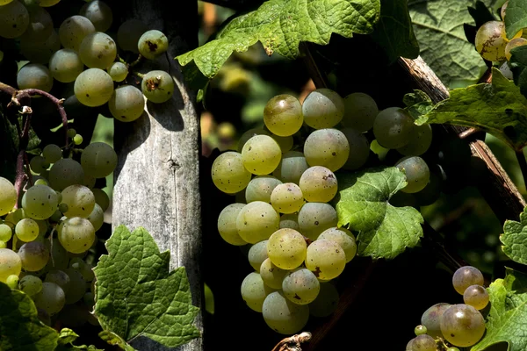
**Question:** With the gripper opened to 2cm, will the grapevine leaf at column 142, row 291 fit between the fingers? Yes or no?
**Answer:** No.

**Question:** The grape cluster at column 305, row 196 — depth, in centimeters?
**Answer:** ~32.7cm.

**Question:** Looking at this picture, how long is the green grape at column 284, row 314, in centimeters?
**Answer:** ~1.4cm.

